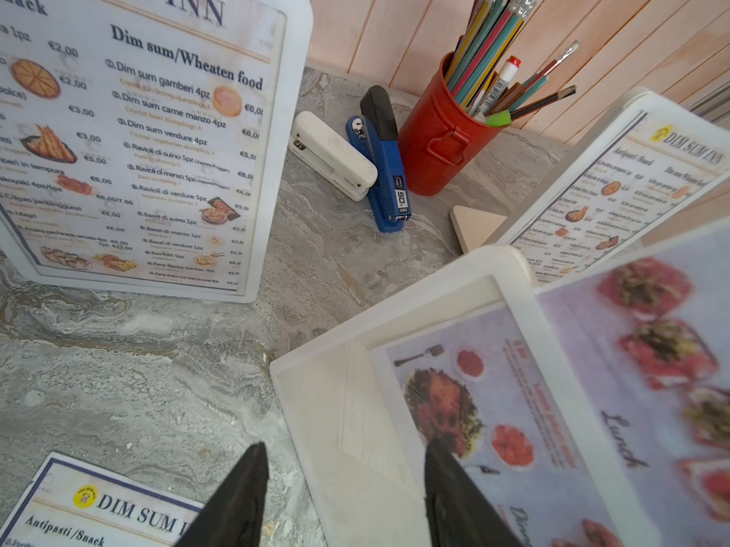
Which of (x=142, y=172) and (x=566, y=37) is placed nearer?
(x=142, y=172)

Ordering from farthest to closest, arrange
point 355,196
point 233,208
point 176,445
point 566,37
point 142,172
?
point 566,37 > point 355,196 > point 176,445 > point 233,208 > point 142,172

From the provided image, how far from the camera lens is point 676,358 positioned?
9.1 cm

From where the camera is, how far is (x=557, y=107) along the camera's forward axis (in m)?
0.56

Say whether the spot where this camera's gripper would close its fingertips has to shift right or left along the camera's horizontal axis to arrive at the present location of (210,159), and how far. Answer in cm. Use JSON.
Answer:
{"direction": "left", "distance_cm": 7.9}

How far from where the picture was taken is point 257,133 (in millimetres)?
156

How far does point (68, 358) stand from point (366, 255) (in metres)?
0.27

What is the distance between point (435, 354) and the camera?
14.3 centimetres

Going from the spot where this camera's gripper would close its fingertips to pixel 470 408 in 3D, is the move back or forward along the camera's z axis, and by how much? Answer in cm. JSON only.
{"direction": "forward", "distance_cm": 4.0}

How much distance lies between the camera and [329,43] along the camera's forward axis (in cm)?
41.4

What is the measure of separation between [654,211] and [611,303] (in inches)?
12.40

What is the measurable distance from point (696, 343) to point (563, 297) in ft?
0.10

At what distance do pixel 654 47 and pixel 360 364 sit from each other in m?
0.63

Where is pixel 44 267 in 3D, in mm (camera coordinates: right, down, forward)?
(-229, -4, 203)

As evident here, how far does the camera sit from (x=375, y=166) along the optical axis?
35.4cm

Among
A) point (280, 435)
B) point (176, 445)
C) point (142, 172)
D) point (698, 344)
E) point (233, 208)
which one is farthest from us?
point (280, 435)

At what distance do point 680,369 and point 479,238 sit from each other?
12.91 inches

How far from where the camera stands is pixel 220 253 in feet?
0.72

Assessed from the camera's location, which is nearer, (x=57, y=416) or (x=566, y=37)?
(x=57, y=416)

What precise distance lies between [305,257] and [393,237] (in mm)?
112

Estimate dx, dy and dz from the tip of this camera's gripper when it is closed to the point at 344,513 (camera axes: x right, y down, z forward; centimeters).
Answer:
(-0.9, 10.6, 11.9)

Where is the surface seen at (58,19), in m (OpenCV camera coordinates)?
(-0.117, -0.091, 0.111)

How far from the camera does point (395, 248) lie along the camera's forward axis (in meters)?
0.36

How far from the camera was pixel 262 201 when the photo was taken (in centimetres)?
18.8

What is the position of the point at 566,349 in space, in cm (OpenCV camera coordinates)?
(6.8, 2.4, 10.8)

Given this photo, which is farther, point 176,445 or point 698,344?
point 176,445

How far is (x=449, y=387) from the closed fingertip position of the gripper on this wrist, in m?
0.06
